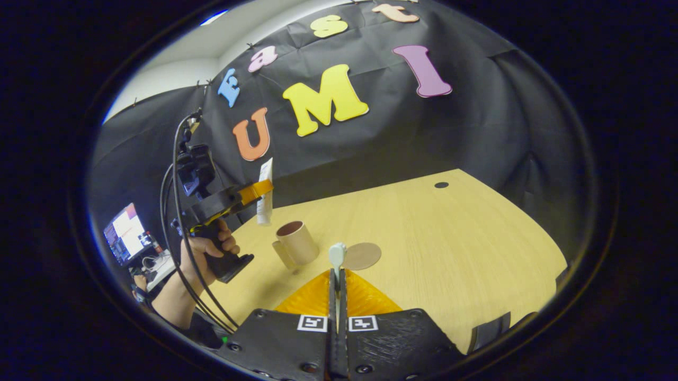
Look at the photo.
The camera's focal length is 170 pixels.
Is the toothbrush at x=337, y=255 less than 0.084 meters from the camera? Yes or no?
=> No
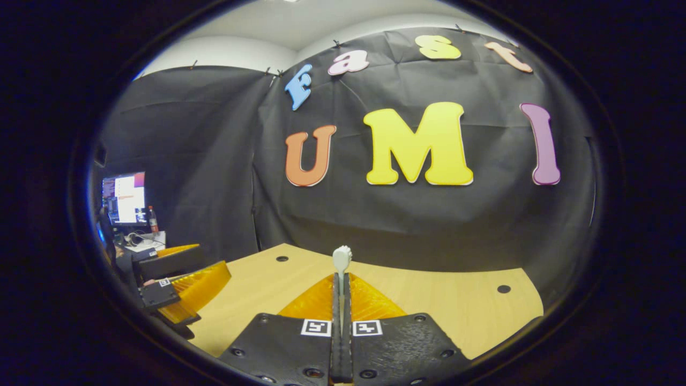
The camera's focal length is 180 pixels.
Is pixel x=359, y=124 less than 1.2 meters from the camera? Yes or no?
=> Yes
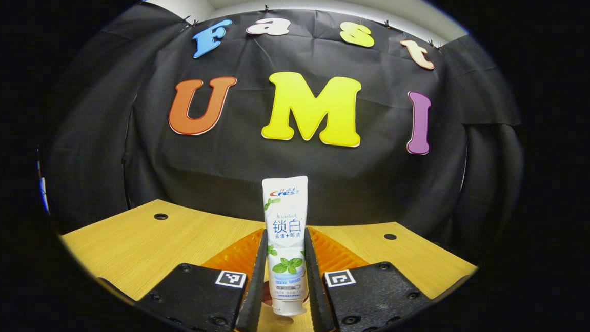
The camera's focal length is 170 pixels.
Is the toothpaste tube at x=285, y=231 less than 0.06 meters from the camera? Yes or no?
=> No
